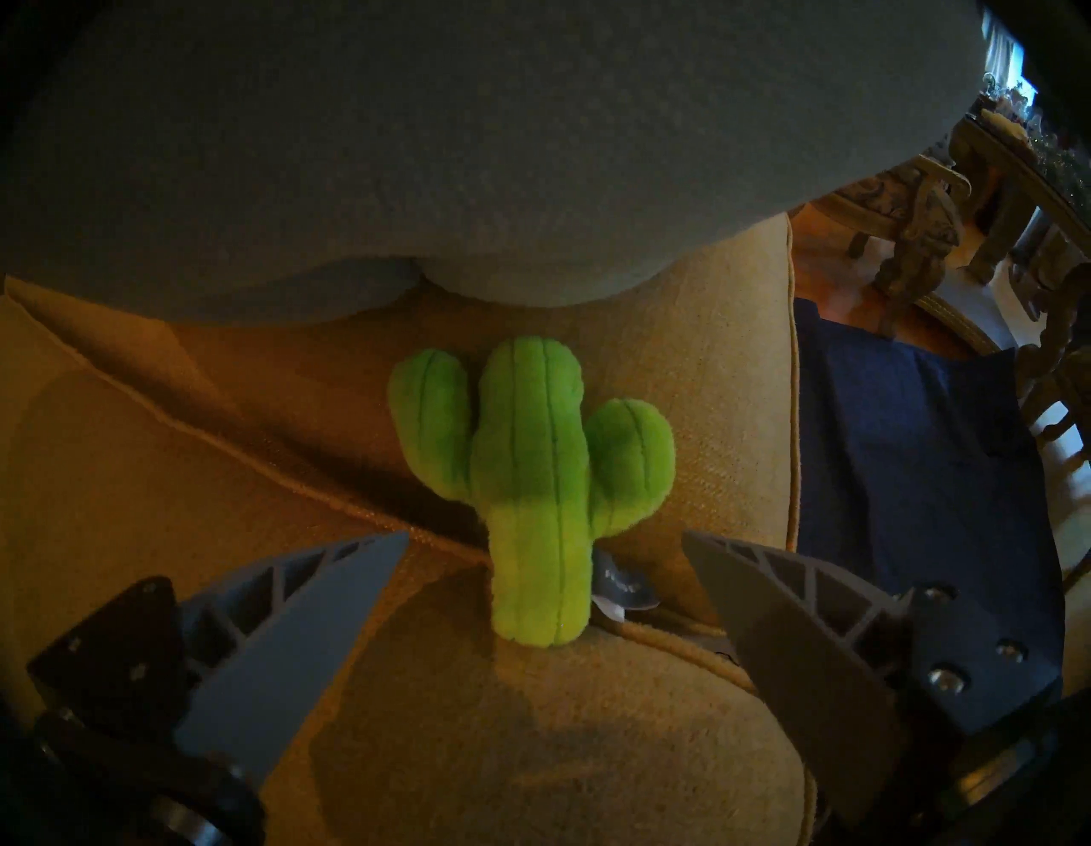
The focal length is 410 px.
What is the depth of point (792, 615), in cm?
7.1
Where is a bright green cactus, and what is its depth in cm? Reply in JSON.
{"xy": [551, 480], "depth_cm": 12.6}
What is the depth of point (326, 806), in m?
0.077
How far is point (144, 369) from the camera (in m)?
0.184
